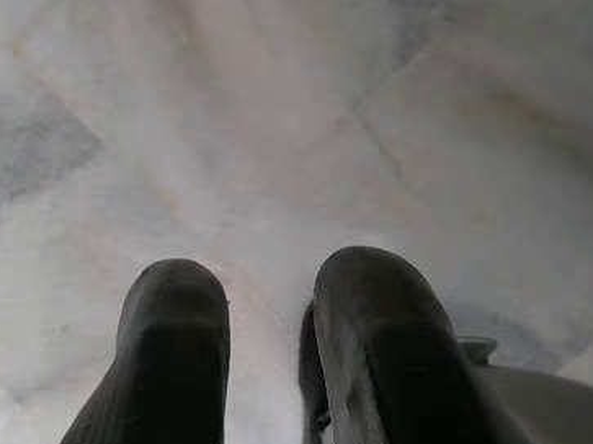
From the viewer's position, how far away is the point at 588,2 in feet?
2.14

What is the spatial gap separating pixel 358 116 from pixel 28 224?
331 mm

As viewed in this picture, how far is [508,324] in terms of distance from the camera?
64.1 cm

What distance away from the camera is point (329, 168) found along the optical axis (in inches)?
25.02

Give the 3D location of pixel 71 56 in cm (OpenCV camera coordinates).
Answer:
(-21.5, -15.9, 62.2)

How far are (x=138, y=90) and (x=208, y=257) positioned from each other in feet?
0.56

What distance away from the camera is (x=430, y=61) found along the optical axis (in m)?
0.64

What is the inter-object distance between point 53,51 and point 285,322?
1.117ft

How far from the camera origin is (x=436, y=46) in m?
0.64

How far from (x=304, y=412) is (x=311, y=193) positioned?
0.682 feet

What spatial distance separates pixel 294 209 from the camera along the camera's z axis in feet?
2.08

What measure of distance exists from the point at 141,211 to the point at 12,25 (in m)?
0.22

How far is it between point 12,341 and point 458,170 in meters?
0.46

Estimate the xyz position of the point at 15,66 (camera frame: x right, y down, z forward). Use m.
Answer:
(-0.270, -0.150, 0.619)

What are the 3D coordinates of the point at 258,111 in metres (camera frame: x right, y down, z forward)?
(-0.037, -0.104, 0.633)

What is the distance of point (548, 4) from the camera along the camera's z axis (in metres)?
0.65

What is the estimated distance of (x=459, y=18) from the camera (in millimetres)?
645

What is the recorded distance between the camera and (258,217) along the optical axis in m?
0.63
